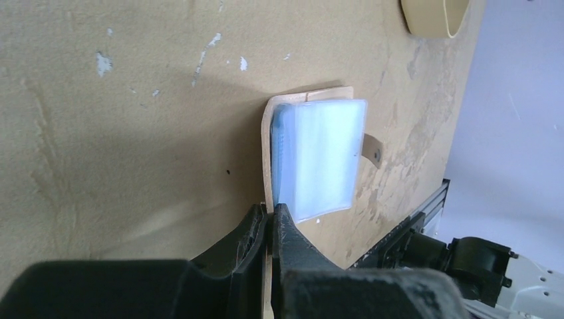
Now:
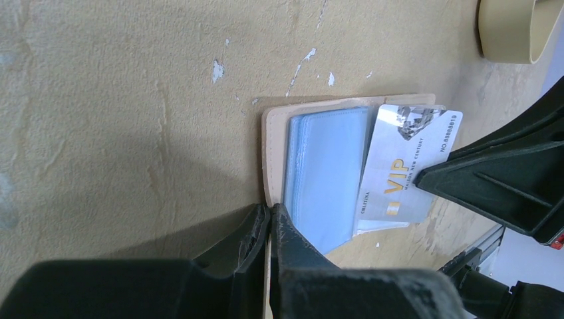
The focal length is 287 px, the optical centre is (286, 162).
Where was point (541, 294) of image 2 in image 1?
[471, 244]
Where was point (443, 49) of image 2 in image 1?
[367, 26]
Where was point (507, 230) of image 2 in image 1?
[448, 191]
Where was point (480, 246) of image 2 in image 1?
[424, 209]
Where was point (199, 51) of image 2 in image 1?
[75, 43]
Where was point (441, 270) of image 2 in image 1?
[388, 237]
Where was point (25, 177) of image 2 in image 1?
out of view
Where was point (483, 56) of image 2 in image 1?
[409, 31]
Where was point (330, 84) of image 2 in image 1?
[242, 69]
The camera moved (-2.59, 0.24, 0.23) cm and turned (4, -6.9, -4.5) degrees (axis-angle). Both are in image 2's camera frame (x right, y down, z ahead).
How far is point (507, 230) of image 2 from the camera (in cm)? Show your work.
Same point in image 1: (448, 191)
Lens distortion: small
With the camera's turn undone = (448, 191) rotated by (-4, 6.9, 4.5) degrees = (495, 230)
Disparity in x = 495 - 507 = -12 px
Pixels from centre = 495 - 286 = 209 px
Depth = (focal length * move right - pixels from centre * move ahead) / disparity = (287 * (-2.59) - 209 * 0.23) / (-12) = (-743.33 - 48.07) / (-12) = -791.4 / (-12) = 66.0 cm
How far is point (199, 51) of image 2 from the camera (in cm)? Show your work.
Same point in image 1: (75, 43)
Lens distortion: small
With the camera's turn undone = (75, 43) rotated by (-4, 6.9, 4.5) degrees = (137, 60)
Disparity in x = 137 - 199 = -62 px
Pixels from centre = 137 - 286 = -149 px
Depth = (focal length * move right - pixels from centre * move ahead) / disparity = (287 * (-2.59) - (-149) * 0.23) / (-62) = (-743.33 - (-34.27)) / (-62) = -709.06 / (-62) = 11.4 cm
